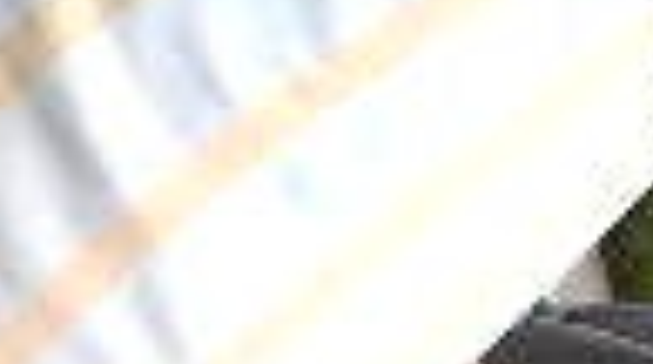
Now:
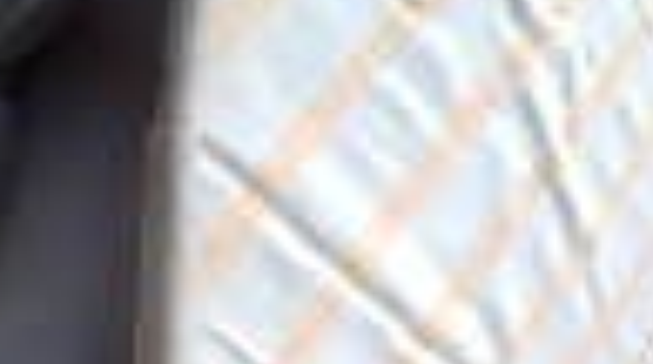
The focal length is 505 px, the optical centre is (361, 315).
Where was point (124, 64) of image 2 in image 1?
out of view
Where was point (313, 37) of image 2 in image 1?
out of view
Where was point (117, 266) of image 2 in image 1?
out of view
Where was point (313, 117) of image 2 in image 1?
out of view
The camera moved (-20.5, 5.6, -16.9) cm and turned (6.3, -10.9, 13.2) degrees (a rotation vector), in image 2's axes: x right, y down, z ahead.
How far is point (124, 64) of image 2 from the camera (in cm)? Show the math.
In image 1: out of view, so can't triangulate
Estimated depth ≈ 19.9 cm
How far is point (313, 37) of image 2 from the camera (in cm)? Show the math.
In image 1: out of view, so can't triangulate
Estimated depth ≈ 23.6 cm
